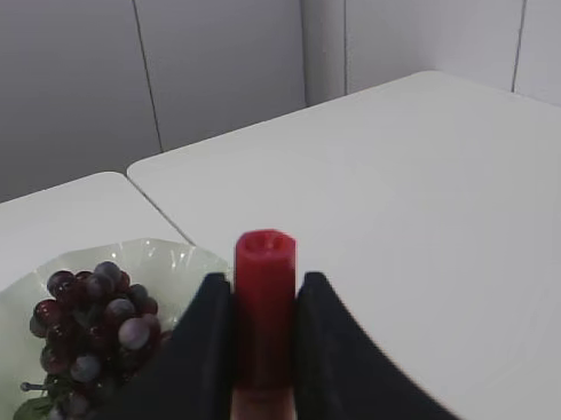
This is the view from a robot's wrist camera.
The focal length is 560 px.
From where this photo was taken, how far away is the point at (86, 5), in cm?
99.5

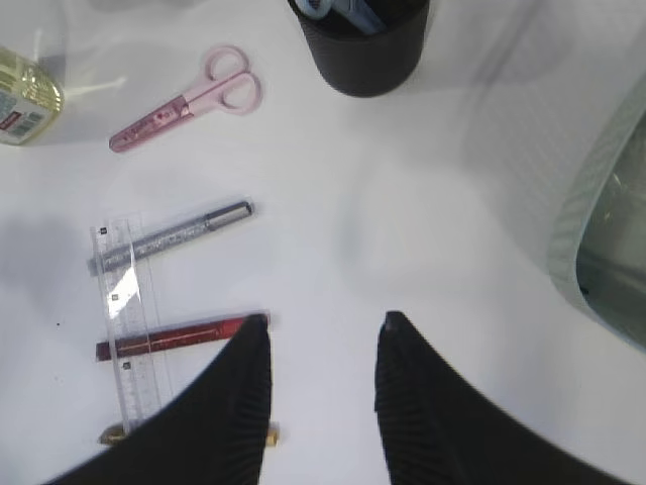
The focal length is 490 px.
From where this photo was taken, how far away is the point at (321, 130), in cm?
36.2

